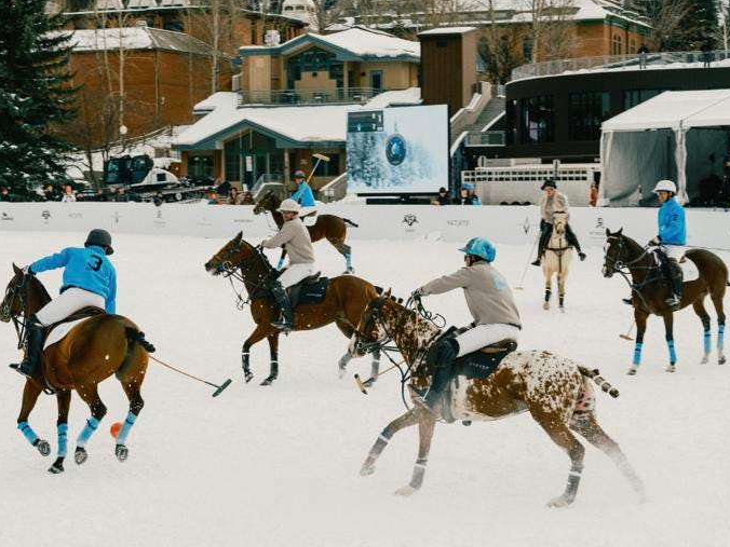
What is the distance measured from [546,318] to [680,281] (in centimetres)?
452

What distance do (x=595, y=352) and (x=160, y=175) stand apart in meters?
42.0

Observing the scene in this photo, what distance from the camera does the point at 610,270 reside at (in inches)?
571

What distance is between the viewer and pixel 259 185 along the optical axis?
56.0 meters

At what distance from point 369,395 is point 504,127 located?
155 feet

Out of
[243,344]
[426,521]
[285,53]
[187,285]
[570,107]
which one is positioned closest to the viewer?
[426,521]

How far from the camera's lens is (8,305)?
9778 millimetres

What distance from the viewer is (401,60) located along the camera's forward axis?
64374 millimetres

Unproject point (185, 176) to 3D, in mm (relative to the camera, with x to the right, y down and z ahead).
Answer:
(-10209, -5520, 64130)

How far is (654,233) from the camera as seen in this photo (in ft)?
90.1

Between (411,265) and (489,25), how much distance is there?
53.8 meters

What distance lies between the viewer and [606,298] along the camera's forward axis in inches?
822

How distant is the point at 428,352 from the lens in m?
8.84

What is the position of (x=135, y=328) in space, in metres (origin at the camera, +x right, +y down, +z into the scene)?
(-1.99, 0.48, 9.77)

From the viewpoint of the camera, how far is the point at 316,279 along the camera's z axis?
45.0 ft

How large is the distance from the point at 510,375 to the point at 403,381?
96cm

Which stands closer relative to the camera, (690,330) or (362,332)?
(362,332)

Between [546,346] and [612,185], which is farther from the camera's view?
[612,185]

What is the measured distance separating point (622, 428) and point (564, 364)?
3.22 metres

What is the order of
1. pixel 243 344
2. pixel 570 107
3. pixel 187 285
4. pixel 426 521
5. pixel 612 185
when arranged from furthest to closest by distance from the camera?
pixel 570 107 > pixel 612 185 > pixel 187 285 > pixel 243 344 > pixel 426 521

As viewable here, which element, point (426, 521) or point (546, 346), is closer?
point (426, 521)

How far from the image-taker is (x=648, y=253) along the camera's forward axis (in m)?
14.4

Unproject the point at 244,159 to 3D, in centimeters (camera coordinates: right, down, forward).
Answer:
(-659, -626, 6189)
